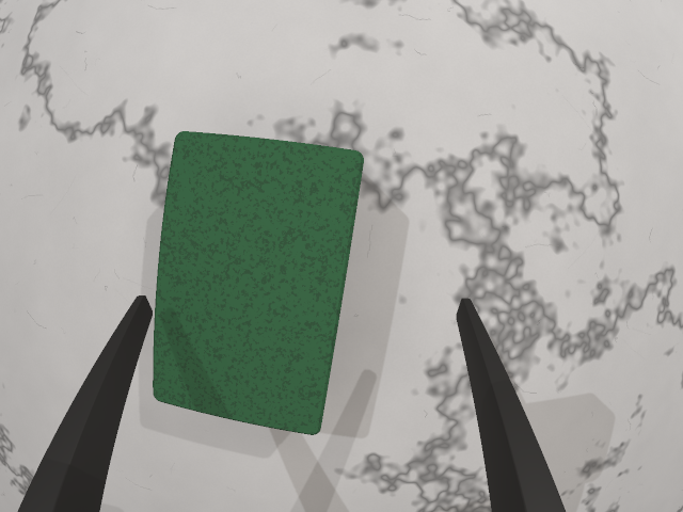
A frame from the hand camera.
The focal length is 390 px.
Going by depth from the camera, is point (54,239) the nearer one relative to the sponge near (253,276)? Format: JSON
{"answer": false}
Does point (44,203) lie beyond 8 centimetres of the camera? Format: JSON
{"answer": true}
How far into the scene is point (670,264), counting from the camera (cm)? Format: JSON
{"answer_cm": 14.7}
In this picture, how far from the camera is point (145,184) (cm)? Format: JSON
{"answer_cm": 14.7}
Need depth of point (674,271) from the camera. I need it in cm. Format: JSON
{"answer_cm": 14.7}
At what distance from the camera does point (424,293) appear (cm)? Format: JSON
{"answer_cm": 15.0}
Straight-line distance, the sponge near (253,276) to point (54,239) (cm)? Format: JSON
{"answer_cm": 11.3}
